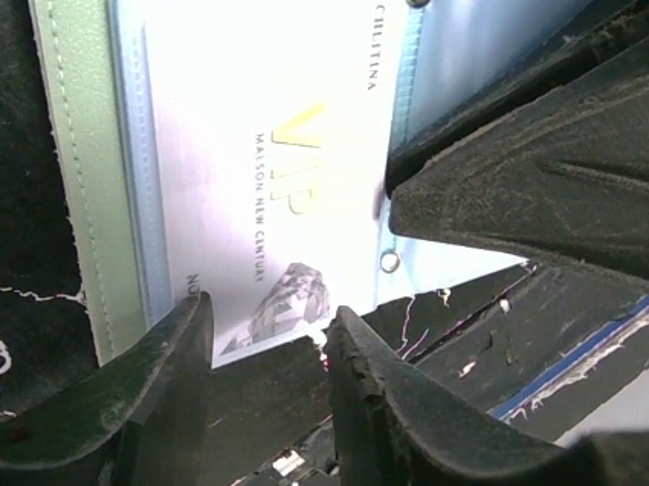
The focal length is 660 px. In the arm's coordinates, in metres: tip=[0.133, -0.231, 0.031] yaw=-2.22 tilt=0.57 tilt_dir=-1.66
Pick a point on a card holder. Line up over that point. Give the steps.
Card holder: pixel (66, 144)
Going straight down, the gripper lands at: (246, 287)
Gap right in the picture ≈ -0.034 m
Gap up in the picture ≈ 0.043 m
Picture right, in the arm's axes = (cos(yaw), sin(yaw)) = (cos(-2.22), sin(-2.22)) = (-0.605, -0.797)
Picture up, in the arm's axes = (-sin(yaw), cos(yaw)) = (0.797, -0.605)
Move = gap right × picture right + gap up × picture up = -0.034 × (-0.605, -0.797) + 0.043 × (0.797, -0.605) = (0.055, 0.001) m
Target = tip + move = (0.133, -0.231) + (0.055, 0.001) = (0.188, -0.230) m
Distance to move = √(0.055² + 0.001²) = 0.055 m
Lined up to begin with (within 0.02 m)? 0.055 ≥ 0.02, so no
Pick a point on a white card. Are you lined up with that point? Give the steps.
White card: pixel (251, 118)
Going straight down, the gripper lands at: (246, 287)
Gap right in the picture ≈ 0.003 m
Gap up in the picture ≈ 0.042 m
Picture right, in the arm's axes = (cos(yaw), sin(yaw)) = (cos(-2.22), sin(-2.22)) = (-0.605, -0.797)
Picture up, in the arm's axes = (-sin(yaw), cos(yaw)) = (0.797, -0.605)
Move = gap right × picture right + gap up × picture up = 0.003 × (-0.605, -0.797) + 0.042 × (0.797, -0.605) = (0.032, -0.028) m
Target = tip + move = (0.133, -0.231) + (0.032, -0.028) = (0.165, -0.259) m
Distance to move = √(0.032² + (-0.028)²) = 0.043 m
Lined up (within 0.02 m)? 0.043 ≥ 0.02, so no
